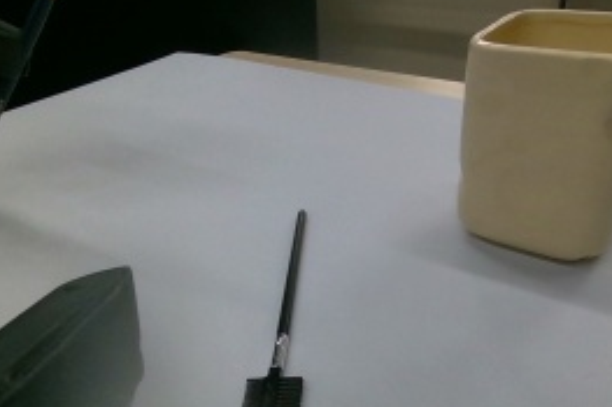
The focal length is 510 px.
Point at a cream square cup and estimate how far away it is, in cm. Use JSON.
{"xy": [564, 73], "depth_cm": 21.5}
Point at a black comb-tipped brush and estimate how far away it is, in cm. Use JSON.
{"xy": [273, 394], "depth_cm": 21.5}
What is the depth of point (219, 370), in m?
0.231
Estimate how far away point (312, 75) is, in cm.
57.6
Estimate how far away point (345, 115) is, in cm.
46.8
